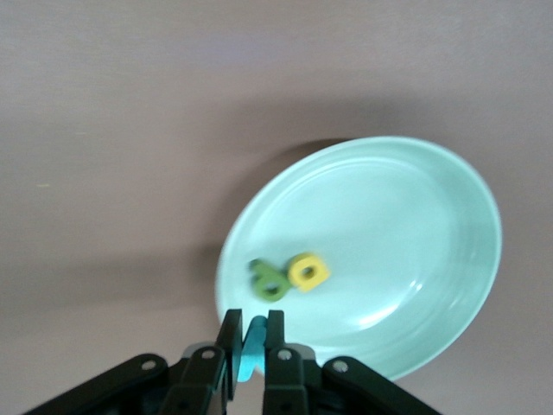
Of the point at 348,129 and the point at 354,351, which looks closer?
the point at 348,129

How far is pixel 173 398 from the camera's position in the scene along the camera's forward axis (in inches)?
3.54

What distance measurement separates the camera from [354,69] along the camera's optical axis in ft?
0.67

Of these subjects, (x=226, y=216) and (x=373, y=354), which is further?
(x=373, y=354)

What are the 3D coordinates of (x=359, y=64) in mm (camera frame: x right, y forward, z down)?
(49, 202, -88)

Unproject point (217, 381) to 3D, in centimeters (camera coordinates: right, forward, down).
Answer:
(-1.9, 10.4, 5.4)

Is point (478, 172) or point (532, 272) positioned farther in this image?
point (532, 272)

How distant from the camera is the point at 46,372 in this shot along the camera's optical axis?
0.24m

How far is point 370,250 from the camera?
24.5 centimetres

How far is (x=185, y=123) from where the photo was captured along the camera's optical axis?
198mm

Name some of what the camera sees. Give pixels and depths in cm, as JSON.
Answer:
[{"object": "green plate", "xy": [415, 225], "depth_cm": 24.3}]

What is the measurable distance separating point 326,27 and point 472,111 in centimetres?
11.5

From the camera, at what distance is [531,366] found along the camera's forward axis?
331 mm

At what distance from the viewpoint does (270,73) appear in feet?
0.64

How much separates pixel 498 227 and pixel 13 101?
308mm

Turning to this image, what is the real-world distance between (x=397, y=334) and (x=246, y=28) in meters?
0.25

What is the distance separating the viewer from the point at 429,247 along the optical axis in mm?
251

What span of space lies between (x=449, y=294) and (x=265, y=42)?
0.748 ft
